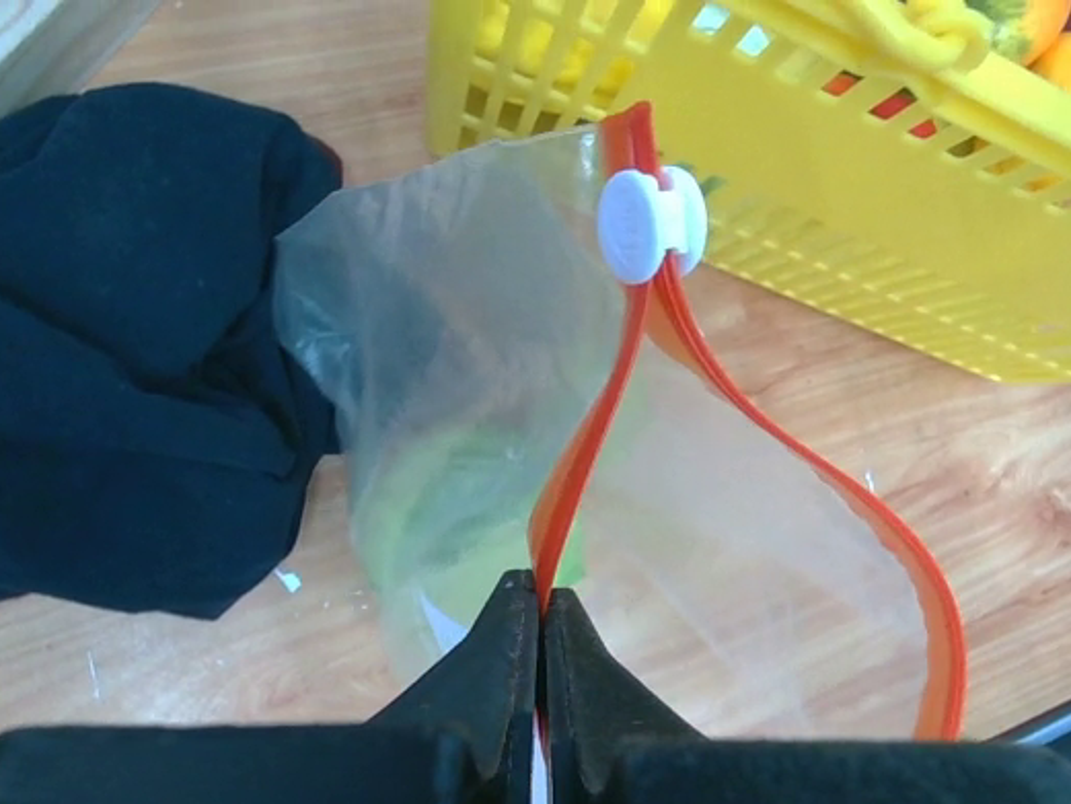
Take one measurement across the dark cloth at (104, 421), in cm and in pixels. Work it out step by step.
True size ≈ 19.2 cm
Endpoints: (102, 608), (110, 88)
Size in pixels = √((110 - 102)² + (608 - 88)²) = 520 px
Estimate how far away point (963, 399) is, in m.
0.494
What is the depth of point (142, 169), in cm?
28.6
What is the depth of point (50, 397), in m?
0.249
